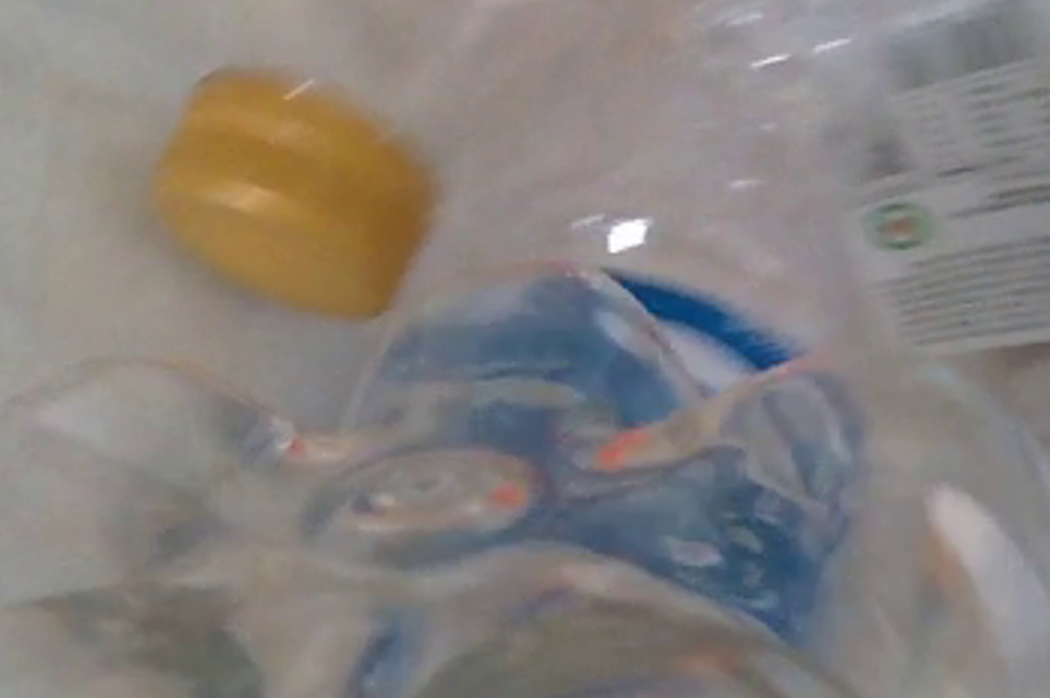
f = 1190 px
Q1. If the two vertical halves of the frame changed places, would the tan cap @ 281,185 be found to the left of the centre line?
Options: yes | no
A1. no

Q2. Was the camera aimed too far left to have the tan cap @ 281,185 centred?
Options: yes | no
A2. no

